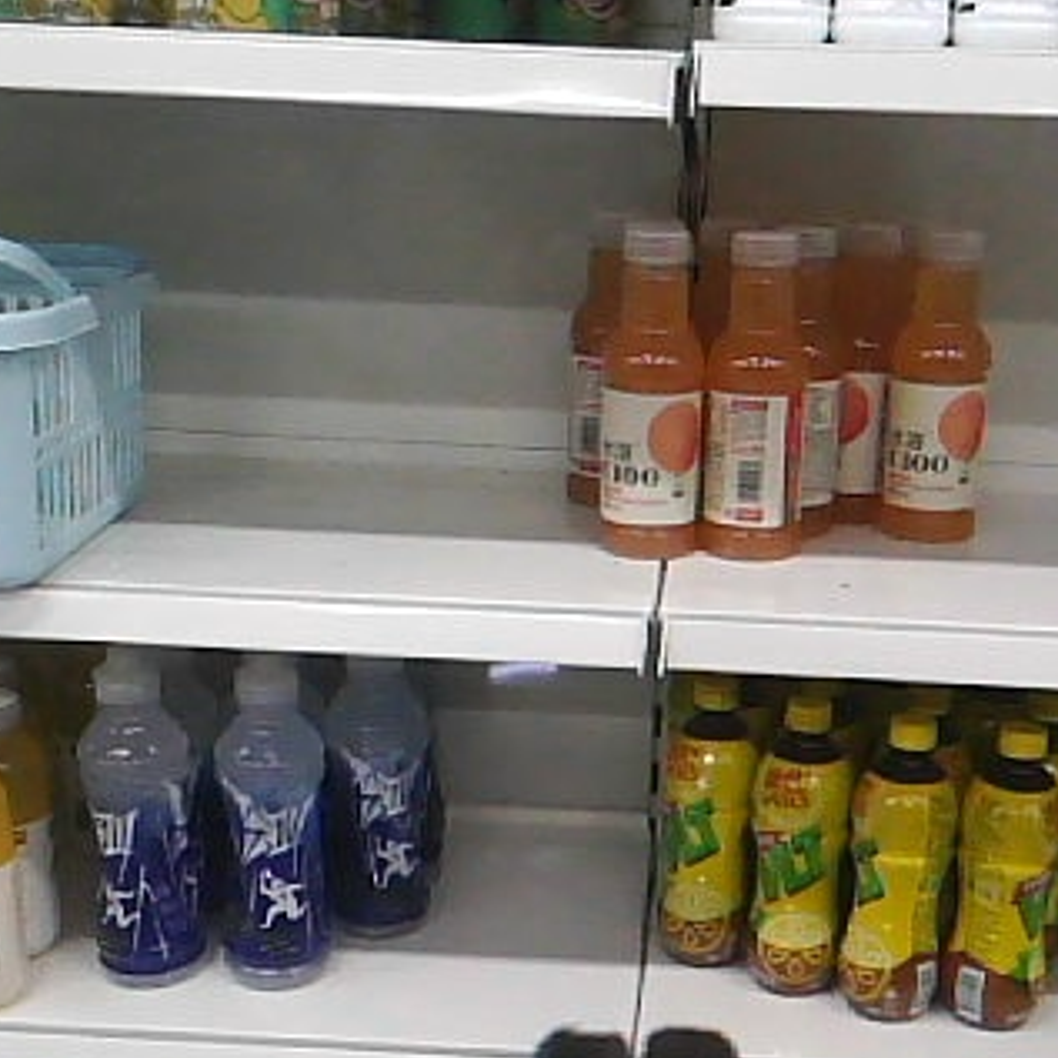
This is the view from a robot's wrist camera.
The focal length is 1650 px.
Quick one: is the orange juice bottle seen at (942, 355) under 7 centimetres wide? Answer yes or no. Yes
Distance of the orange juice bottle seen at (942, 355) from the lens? Around 98.1 centimetres
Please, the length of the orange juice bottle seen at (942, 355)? Around 18.6 centimetres
